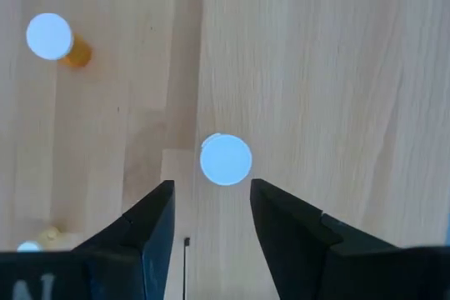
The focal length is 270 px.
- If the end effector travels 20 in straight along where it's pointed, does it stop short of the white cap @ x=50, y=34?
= No
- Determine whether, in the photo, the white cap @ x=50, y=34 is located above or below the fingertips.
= Above
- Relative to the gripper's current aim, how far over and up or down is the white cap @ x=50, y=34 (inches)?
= 5.9 to the left / 2.7 up
